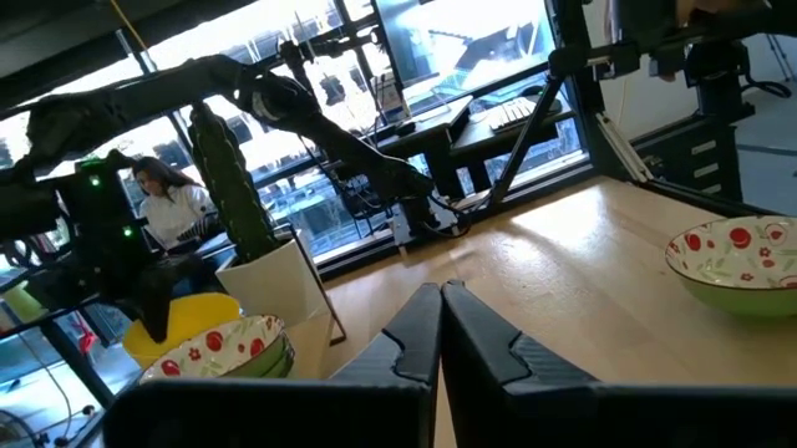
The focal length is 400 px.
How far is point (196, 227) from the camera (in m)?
2.28
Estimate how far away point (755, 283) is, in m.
0.36
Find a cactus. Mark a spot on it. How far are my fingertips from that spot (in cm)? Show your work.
Where the fingertips would meet: pixel (439, 298), depth: about 11.0 cm
Cactus: pixel (217, 154), depth: about 55.7 cm
Ahead = object depth - fingertip depth = 55.7 - 11.0 = 44.7 cm
Right of the fingertips: about -26.7 cm
Down from the fingertips: about -12.1 cm
Straight-line distance = sqrt(ahead^2 + right^2 + down^2) = sqrt(44.7^2 + (-26.7)^2 + (-12.1)^2) = 53.5 cm
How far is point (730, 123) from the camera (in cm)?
74.5
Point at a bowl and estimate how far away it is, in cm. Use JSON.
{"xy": [731, 256], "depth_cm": 37.7}
